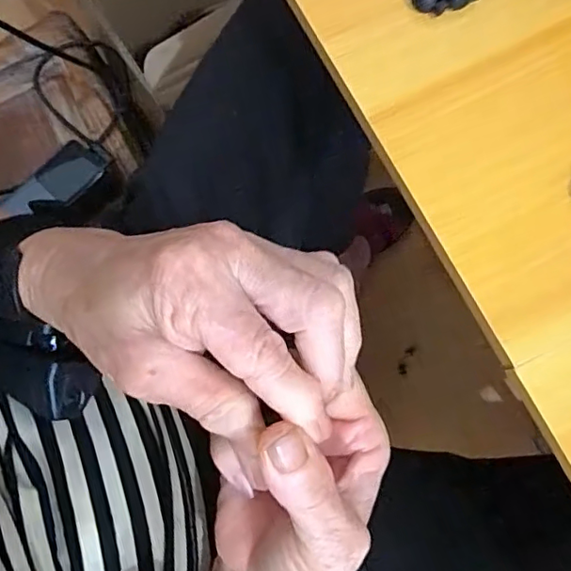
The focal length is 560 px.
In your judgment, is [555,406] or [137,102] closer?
[555,406]

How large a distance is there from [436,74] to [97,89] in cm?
42.6

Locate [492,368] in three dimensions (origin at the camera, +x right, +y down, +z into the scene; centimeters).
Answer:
(28.8, 11.5, 77.0)

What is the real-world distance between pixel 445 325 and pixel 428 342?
0.035 metres

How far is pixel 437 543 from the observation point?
1.517 ft

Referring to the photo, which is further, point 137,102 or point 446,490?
point 137,102

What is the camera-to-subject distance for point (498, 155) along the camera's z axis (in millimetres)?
324

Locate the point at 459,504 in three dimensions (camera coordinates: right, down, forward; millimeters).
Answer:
(151, 190, 480)

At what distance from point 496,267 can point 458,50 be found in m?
0.137

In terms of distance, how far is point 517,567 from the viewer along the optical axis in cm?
44.3

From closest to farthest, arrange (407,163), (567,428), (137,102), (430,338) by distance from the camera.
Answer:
(567,428)
(407,163)
(137,102)
(430,338)

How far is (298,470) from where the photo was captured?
19.8cm

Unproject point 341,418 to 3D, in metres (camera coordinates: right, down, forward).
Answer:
(0.025, 0.058, 0.242)

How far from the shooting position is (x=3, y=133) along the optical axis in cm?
63.2

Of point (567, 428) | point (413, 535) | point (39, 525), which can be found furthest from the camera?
point (413, 535)

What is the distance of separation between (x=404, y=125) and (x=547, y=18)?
4.60 inches

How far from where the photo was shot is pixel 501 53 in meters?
0.337

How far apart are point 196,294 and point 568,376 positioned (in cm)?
22.2

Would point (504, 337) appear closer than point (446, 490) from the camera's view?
Yes

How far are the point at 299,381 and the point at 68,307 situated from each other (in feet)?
0.310

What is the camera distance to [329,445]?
244 mm

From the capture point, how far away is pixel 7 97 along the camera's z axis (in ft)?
2.088

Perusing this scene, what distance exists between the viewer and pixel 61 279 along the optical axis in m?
0.218
